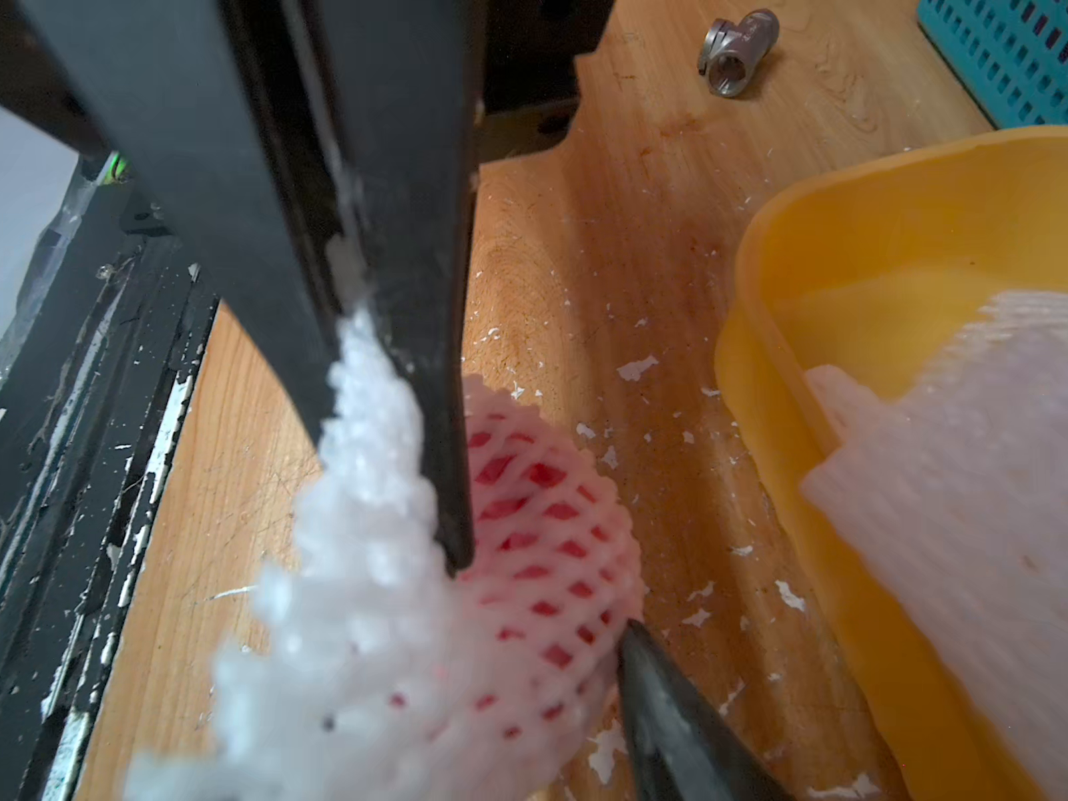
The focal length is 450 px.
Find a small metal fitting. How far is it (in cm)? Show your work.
Position in the image: (737, 45)
Edges: (709, 30), (758, 63)
Size in the image = sqrt((758 - 709)^2 + (63 - 30)^2) = 59 px
Actual size ≈ 4.3 cm
Distance from the camera = focal length * actual size / size in the image = 450 * 4.3 / 59 = 32.8 cm
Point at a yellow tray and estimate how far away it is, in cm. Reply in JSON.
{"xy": [875, 257], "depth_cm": 23.5}
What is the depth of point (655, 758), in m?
0.070
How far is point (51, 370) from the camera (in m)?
0.300
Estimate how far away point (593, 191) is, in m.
0.318
